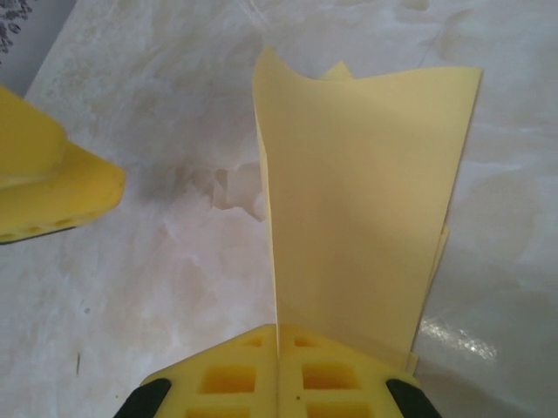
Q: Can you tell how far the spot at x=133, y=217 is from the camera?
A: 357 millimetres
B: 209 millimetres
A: B
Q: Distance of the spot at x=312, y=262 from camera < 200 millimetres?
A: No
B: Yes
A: B
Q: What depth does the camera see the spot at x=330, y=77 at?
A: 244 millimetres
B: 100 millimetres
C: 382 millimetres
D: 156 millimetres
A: D
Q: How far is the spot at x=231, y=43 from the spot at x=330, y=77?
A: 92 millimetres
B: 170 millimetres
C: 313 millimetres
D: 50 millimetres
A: A
